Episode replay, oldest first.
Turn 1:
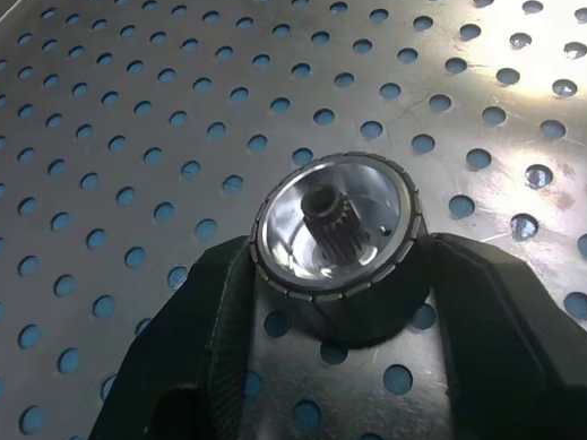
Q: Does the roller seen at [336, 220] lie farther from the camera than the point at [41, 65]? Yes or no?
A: no
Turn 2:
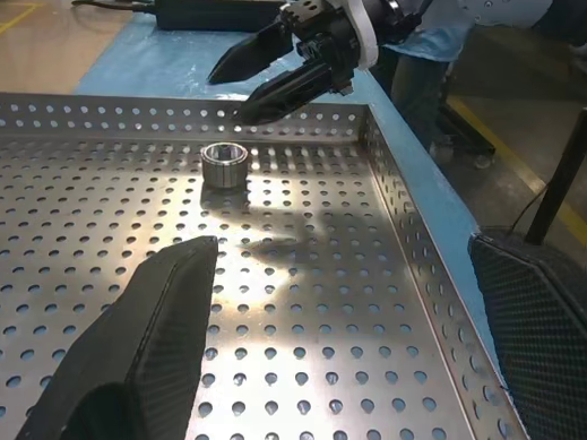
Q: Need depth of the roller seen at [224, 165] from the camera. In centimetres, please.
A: approx. 32.5 centimetres
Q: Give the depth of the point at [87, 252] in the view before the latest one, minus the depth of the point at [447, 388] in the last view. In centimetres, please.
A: -7.5 centimetres
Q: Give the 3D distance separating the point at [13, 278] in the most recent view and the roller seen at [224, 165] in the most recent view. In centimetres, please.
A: approx. 15.0 centimetres
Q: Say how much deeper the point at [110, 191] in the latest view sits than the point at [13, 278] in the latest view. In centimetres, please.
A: approx. 7.6 centimetres
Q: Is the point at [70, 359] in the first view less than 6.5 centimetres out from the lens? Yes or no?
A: no
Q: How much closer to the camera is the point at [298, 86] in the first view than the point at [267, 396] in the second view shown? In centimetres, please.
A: 5.6 centimetres
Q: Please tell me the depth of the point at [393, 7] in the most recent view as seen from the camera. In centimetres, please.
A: approx. 28.9 centimetres
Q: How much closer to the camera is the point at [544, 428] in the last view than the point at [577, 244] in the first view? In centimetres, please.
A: 2.8 centimetres
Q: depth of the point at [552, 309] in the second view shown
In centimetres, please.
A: approx. 7.2 centimetres
